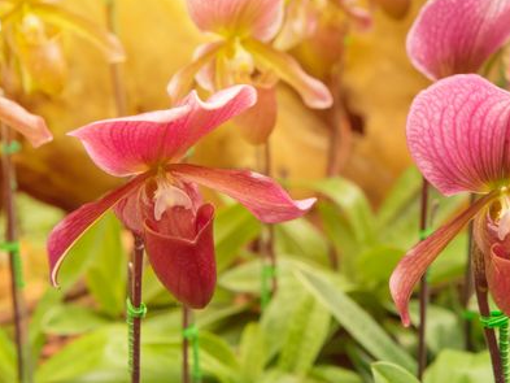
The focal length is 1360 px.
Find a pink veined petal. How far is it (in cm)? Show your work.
Position in the image: (160, 131)
Edge pixels: (90, 156), (256, 98)
Apparent size = √((256 - 90)² + (156 - 98)²) = 176 px
Actual size ≈ 6.0 cm
Depth = focal length × actual size / apparent size = 1360 × 6.0 / 176 = 46.4 cm
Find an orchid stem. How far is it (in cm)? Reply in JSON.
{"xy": [113, 26], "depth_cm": 79.3}
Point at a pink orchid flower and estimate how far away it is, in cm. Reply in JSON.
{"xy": [496, 169], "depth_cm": 48.2}
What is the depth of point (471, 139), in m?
0.47
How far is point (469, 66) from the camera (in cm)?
55.5
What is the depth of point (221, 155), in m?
0.98
